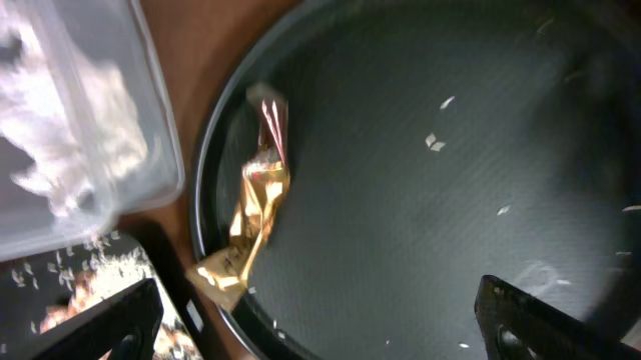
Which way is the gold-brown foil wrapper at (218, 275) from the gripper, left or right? Easy: left.
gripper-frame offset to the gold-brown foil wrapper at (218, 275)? Move 7.9 cm to the left, 10.4 cm down and 12.2 cm forward.
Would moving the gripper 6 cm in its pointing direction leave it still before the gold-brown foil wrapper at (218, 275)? Yes
